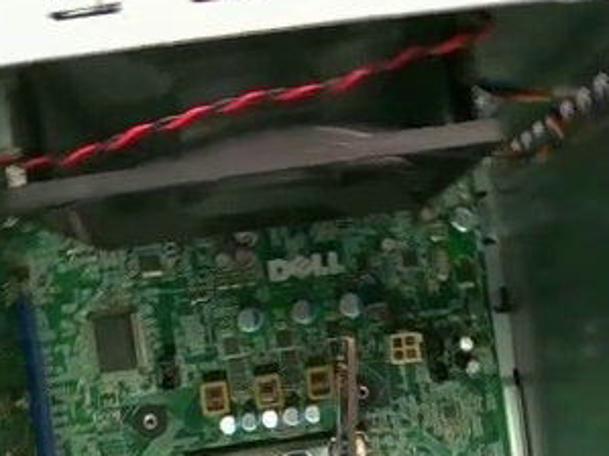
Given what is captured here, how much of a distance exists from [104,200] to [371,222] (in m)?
0.154

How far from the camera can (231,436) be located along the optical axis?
27.7 cm

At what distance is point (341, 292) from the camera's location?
28.4 cm

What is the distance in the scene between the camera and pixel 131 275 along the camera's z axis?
11.11 inches

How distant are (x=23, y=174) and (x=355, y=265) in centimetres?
15.2

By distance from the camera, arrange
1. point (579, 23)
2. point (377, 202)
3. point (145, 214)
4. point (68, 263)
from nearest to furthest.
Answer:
point (579, 23)
point (145, 214)
point (377, 202)
point (68, 263)

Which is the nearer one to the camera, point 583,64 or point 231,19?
point 231,19

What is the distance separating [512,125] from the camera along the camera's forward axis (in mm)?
244

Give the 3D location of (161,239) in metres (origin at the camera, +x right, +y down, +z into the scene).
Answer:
(-0.040, 0.004, 0.227)

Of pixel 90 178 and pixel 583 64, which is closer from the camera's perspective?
pixel 90 178

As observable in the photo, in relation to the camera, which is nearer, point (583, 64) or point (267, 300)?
point (583, 64)

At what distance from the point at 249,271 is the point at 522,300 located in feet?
0.311

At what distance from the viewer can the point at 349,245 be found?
0.940 ft

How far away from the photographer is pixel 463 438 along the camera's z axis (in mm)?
280

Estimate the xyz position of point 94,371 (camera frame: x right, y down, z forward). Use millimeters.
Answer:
(-73, 50, 278)

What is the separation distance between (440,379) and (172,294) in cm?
9.9

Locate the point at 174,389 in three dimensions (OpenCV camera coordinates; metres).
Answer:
(-0.046, 0.057, 0.278)

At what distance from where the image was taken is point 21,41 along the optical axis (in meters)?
0.130

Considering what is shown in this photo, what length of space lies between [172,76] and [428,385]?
0.571ft

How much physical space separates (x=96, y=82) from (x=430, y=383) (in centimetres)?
17.8

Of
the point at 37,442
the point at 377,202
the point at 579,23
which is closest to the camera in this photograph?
the point at 579,23

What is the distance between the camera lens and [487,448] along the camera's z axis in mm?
280

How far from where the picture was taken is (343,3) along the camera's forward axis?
5.23 inches
